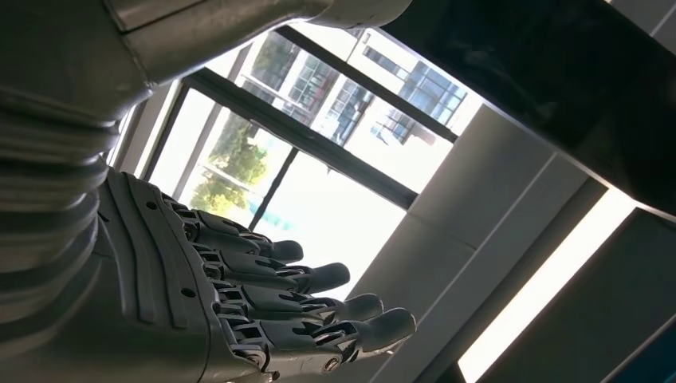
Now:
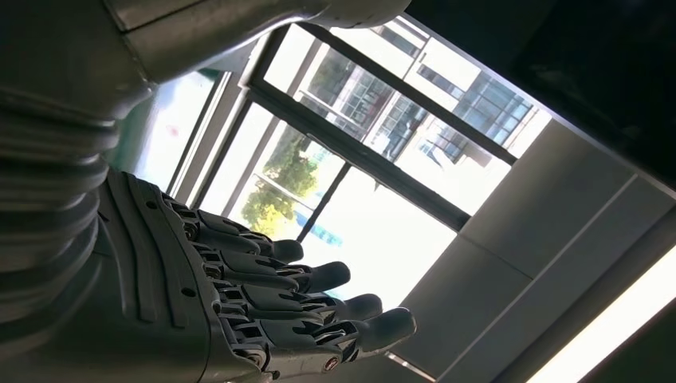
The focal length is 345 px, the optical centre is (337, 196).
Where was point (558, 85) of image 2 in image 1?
[476, 65]
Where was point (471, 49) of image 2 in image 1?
[392, 29]
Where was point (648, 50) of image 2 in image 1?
[553, 31]
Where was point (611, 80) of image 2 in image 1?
[524, 60]
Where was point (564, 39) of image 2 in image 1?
[480, 18]
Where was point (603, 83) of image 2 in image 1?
[516, 62]
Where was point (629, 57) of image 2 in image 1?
[538, 37]
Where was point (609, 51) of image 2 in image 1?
[520, 31]
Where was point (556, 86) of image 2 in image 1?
[474, 66]
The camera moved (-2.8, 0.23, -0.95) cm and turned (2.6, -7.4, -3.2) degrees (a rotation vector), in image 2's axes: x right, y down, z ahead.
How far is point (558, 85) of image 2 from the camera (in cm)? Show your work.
Match in image 1: (476, 65)
Lens distortion: small
Without the rotation = (476, 65) rotated by (-2.6, 7.4, 3.2) degrees = (535, 84)
Shift in x = 535 - 558 = -23 px
Pixels from centre = 535 - 337 = 198 px
Depth = (focal length · move right - pixels from centre · move ahead) / shift = (345 · (-2.8) - 198 · (-0.95)) / (-23) = (-966 - (-188.1)) / (-23) = -777.9 / (-23) = 33.8 cm
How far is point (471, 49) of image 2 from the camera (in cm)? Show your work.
Match in image 1: (392, 29)
Lens distortion: small
Without the rotation = (392, 29) rotated by (-2.6, 7.4, 3.2) degrees = (446, 48)
Shift in x = 446 - 471 = -25 px
Pixels from centre = 446 - 337 = 109 px
Depth = (focal length · move right - pixels from centre · move ahead) / shift = (345 · (-2.8) - 109 · (-0.95)) / (-25) = (-966 - (-103.55)) / (-25) = -862.45 / (-25) = 34.5 cm
